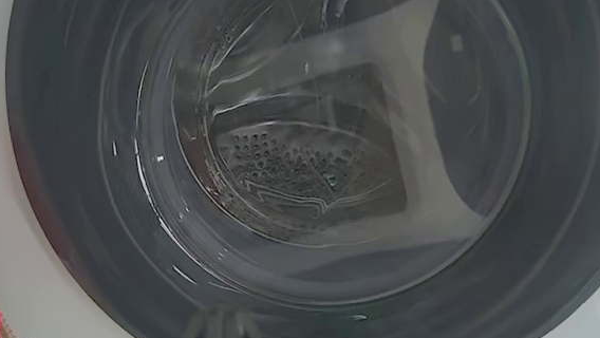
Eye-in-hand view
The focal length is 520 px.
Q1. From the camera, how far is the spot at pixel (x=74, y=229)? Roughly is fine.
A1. 388 mm

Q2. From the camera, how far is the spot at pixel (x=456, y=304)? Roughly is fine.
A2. 414 mm

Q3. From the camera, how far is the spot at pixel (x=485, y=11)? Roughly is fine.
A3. 382 mm

